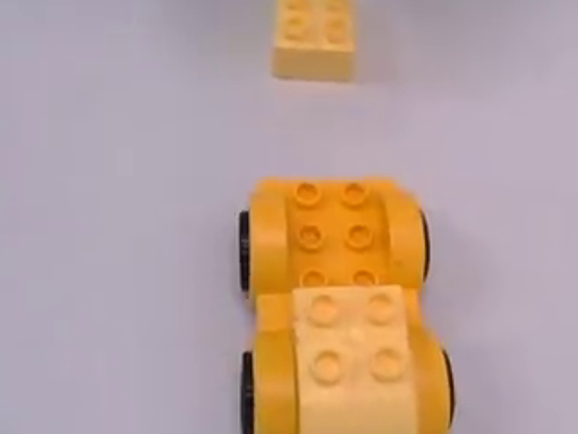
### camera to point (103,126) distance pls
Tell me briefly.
Estimated at 27 centimeters.

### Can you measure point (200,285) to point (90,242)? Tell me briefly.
My estimate is 4 centimeters.

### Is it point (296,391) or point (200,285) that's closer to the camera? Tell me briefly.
That would be point (296,391).

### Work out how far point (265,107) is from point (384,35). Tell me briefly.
They're about 7 centimeters apart.

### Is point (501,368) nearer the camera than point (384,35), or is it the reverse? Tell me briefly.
It looks like point (501,368) is nearer.

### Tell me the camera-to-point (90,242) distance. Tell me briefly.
Looks like 25 centimeters.

